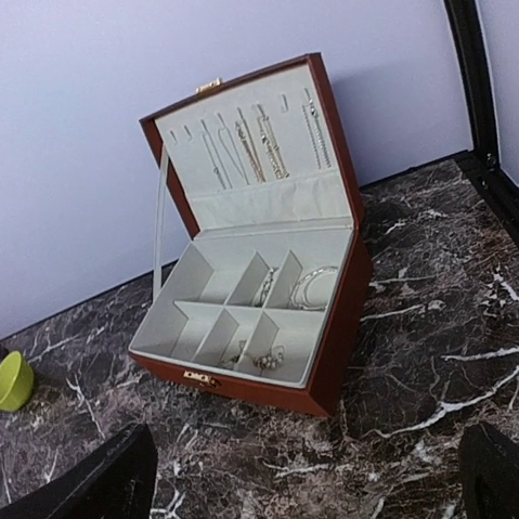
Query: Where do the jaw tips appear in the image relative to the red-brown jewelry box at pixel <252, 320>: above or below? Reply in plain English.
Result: The jaw tips appear below the red-brown jewelry box at pixel <252, 320> in the image.
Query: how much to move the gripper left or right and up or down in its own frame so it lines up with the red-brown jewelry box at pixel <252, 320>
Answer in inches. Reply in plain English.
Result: The in-plane displacement from the gripper axis to the red-brown jewelry box at pixel <252, 320> amounts to 2.3 in to the left and 5.4 in down.
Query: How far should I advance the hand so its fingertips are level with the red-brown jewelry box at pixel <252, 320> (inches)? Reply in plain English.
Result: Along the tool axis, the red-brown jewelry box at pixel <252, 320> sits beyond the tool tip by 10.3 in.
